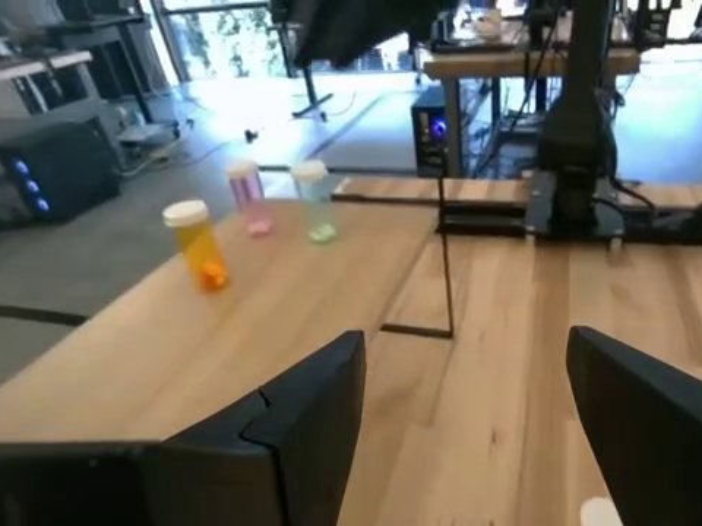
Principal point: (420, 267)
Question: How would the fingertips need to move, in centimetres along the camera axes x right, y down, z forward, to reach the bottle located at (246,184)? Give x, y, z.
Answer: -15.9, -8.9, 29.1

